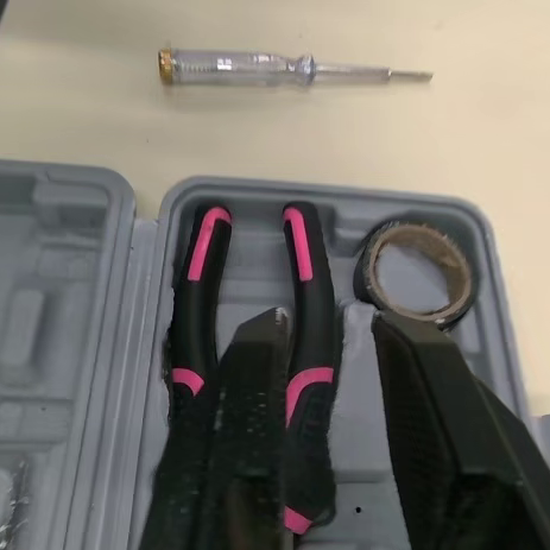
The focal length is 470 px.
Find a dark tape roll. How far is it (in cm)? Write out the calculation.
Position in the image: (417, 236)
Endpoints: (362, 253), (475, 289)
Span in the image = √((475 − 362)² + (289 − 253)²) = 119 px
True span ≈ 4.2 cm
Depth = focal length × true span ÷ span in the image = 470 × 4.2 ÷ 119 = 16.6 cm
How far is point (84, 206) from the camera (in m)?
0.15
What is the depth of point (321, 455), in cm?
13.2
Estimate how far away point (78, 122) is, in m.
0.19
